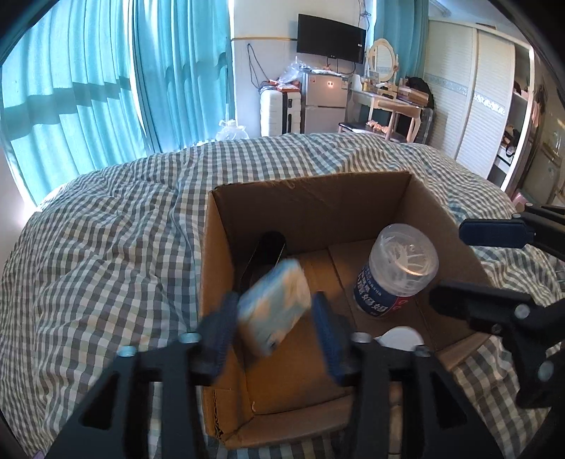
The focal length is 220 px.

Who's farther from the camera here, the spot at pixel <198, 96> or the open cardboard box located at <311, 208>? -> The spot at pixel <198, 96> is the more distant one.
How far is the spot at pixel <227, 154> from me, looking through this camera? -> The depth is 42 cm.
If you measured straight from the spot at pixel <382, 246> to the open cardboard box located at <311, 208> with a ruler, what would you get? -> It comes to 8 cm.
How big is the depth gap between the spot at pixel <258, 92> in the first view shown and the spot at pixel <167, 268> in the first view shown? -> The spot at pixel <258, 92> in the first view shown is farther by 143 cm.
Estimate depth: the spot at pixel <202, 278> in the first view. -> Maybe 12 cm.
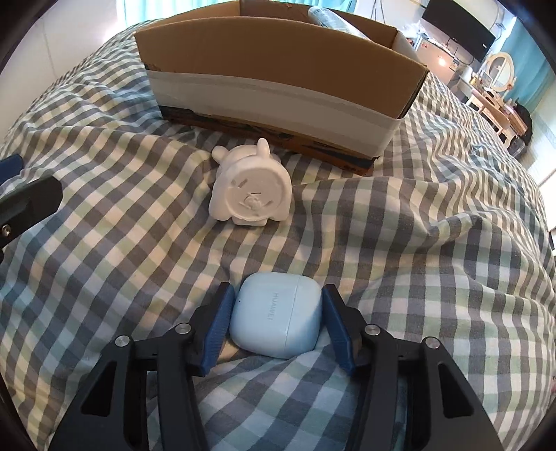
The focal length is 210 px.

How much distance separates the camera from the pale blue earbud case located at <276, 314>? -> It's roughly 10 cm from the lens.
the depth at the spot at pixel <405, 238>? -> I'd estimate 11 cm.
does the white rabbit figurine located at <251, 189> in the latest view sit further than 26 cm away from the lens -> no
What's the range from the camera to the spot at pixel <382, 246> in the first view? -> Maybe 16 cm.
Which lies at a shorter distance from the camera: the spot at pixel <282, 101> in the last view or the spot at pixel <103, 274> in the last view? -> the spot at pixel <103, 274> in the last view
